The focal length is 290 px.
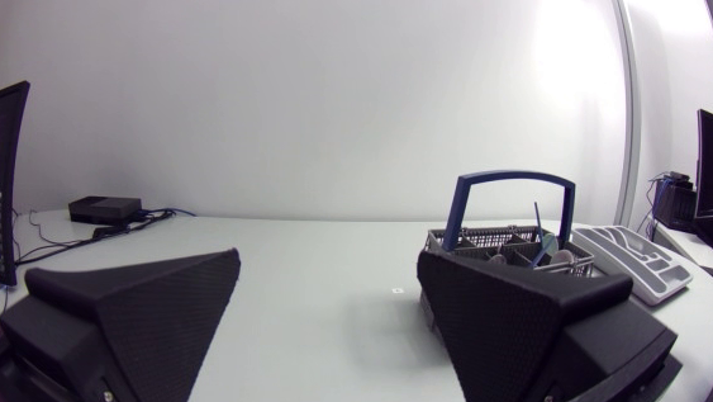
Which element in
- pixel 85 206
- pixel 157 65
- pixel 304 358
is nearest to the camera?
pixel 304 358

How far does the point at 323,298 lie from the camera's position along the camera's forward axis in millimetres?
426

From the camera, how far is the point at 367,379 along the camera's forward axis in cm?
26.8

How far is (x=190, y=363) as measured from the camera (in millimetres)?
63

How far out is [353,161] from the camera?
79.0 cm

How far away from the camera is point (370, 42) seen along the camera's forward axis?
713mm

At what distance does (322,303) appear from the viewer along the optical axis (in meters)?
0.41

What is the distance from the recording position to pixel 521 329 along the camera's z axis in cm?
4.9

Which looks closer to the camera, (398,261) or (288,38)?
(398,261)

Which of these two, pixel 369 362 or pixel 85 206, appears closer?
pixel 369 362

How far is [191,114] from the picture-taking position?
0.69 meters

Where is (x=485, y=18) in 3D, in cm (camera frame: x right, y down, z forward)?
(44.0, -58.2, 73.2)

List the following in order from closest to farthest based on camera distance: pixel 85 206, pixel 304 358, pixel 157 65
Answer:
pixel 304 358, pixel 85 206, pixel 157 65

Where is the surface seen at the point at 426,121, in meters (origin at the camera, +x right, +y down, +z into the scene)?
(0.204, -0.227, 0.790)

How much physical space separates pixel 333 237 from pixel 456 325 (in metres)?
0.61

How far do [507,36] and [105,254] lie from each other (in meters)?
1.28

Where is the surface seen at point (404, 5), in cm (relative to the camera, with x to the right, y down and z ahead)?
(15.6, -56.7, 69.5)

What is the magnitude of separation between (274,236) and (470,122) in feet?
2.14

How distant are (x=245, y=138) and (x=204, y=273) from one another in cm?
73.4

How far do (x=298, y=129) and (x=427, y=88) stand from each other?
1.276 feet

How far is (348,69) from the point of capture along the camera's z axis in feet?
2.38

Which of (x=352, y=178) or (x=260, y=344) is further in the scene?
(x=352, y=178)

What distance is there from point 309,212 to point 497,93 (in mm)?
698
